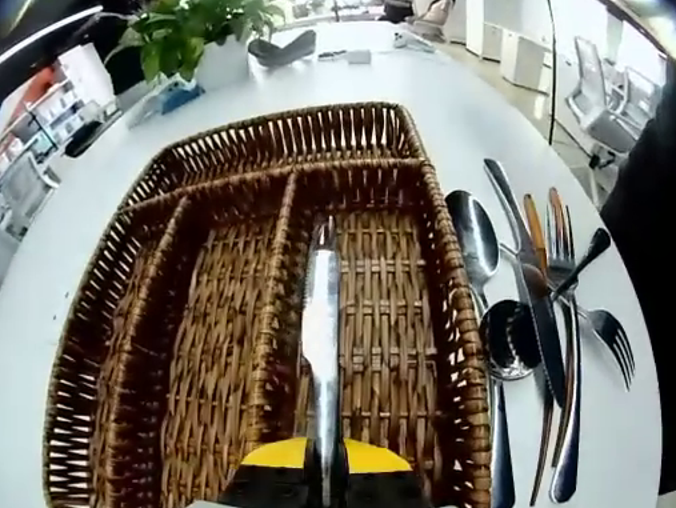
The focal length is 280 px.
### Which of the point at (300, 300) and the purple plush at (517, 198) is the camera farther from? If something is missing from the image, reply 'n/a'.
n/a

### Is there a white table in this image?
Yes

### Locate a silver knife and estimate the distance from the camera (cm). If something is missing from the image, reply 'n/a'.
(319, 331), 14 cm

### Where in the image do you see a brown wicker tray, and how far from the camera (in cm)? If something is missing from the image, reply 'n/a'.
(287, 130), 25 cm

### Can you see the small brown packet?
No

